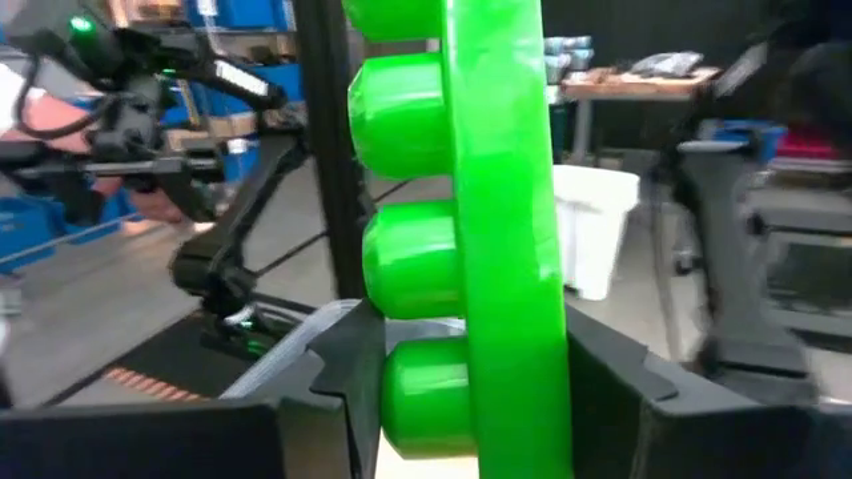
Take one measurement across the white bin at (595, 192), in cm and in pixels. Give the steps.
True size ≈ 66.2 cm
Edge pixels: (595, 168), (595, 300)
Size in pixels = 300 - 168 = 132 px
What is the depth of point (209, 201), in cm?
46.4
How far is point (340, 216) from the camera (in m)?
0.41
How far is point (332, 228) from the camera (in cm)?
42.3
